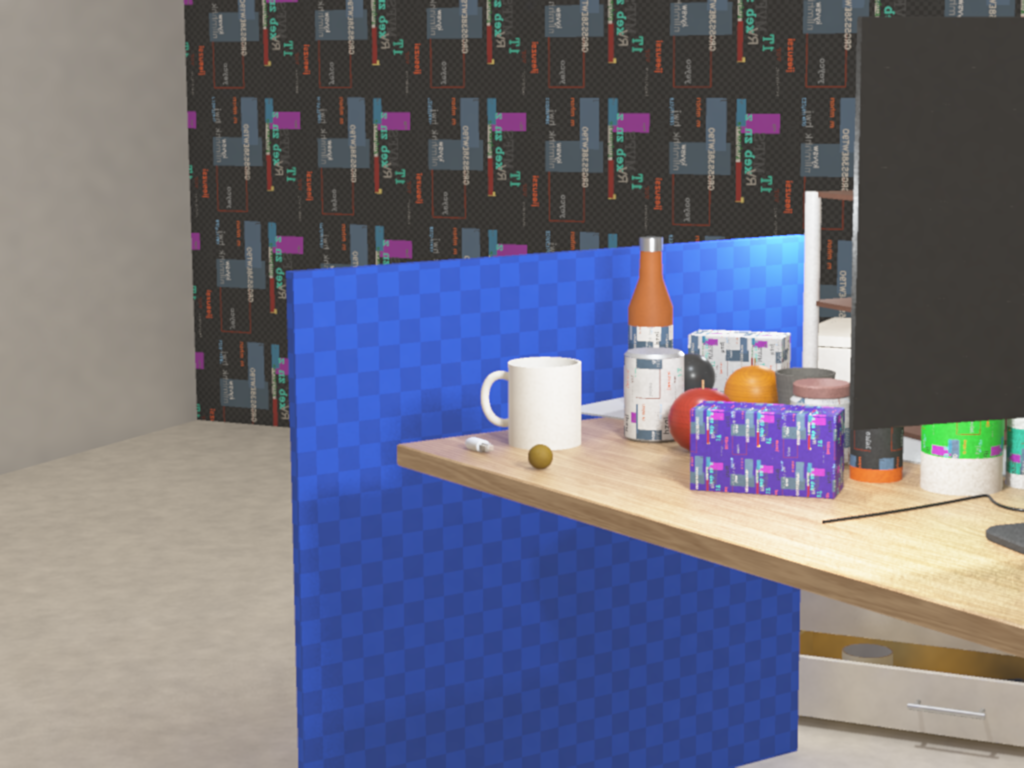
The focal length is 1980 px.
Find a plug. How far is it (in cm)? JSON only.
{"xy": [478, 445], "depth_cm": 238.6}
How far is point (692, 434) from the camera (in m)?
2.157
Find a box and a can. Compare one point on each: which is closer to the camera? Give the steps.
Box: at (767, 449), depth ~ 213.3 cm
Can: at (651, 392), depth ~ 242.5 cm
Comparison: 213.3 < 242.5
Closer to the camera: box
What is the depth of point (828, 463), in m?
2.114
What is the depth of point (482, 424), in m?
2.807
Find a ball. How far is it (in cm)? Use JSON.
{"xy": [540, 456], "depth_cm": 227.0}
